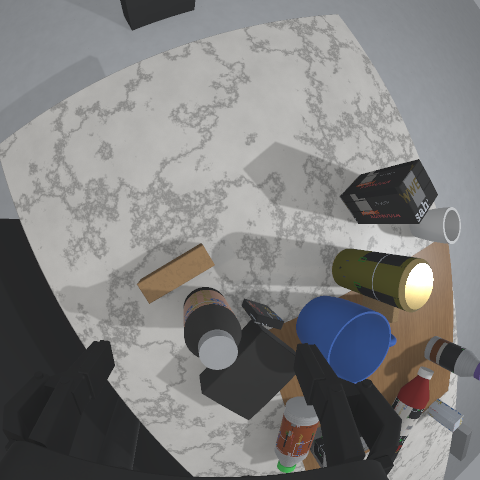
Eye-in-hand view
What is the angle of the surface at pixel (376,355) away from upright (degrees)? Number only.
0
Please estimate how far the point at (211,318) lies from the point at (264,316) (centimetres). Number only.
6.6
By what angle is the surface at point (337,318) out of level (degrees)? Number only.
89
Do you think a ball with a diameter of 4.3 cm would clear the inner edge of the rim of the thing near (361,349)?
Yes.
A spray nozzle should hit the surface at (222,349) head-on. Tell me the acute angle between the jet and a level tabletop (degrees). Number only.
90
